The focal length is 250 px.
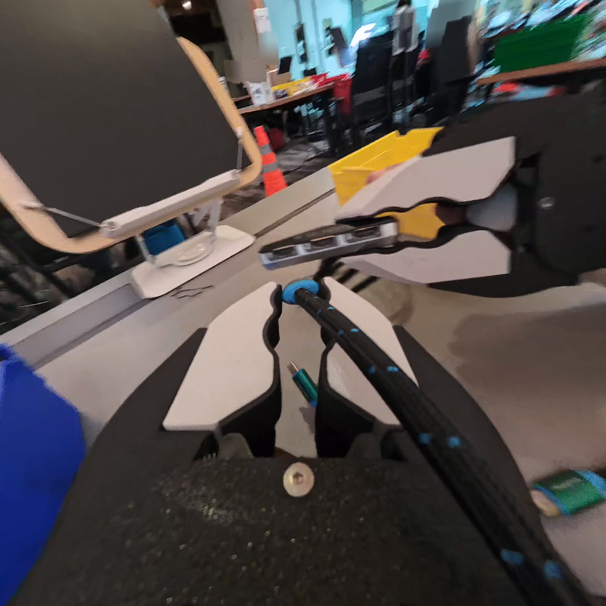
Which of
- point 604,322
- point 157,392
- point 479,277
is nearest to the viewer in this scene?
point 157,392

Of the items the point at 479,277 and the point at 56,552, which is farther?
the point at 479,277

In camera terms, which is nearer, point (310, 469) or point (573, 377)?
point (310, 469)

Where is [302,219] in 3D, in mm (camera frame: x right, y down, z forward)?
(0, -180, 547)

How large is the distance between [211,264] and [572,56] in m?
1.682

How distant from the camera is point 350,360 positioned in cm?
8.0

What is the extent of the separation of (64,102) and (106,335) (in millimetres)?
311

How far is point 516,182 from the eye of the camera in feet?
0.426

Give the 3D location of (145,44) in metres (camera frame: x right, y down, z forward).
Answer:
(-0.233, -0.384, 0.378)

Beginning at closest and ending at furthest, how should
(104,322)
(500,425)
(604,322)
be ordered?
(500,425), (604,322), (104,322)

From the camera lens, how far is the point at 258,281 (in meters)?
0.403

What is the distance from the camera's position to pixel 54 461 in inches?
7.61

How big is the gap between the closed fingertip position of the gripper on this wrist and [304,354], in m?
0.151

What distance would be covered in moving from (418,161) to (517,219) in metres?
0.065

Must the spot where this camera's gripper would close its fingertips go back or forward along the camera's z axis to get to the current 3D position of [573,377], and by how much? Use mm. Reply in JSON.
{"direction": "forward", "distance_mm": 61}

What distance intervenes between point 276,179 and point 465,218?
199.0 cm

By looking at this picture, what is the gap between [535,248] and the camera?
0.428 feet

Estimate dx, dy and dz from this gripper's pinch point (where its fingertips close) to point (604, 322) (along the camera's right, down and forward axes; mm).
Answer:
(277, 27, 89)

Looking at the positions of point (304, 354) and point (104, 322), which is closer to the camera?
point (304, 354)

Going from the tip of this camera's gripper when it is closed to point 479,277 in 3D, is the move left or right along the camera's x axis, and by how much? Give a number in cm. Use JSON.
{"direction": "right", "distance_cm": 10.1}

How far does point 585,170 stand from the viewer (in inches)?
4.57

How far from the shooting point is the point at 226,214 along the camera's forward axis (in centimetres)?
264.3

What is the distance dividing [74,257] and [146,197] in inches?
59.28

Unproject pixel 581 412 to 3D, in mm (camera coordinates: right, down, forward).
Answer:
(203, 80, 185)

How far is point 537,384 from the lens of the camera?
20.6cm

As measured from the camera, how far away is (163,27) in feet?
1.283

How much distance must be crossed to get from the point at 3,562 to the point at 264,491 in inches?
6.65
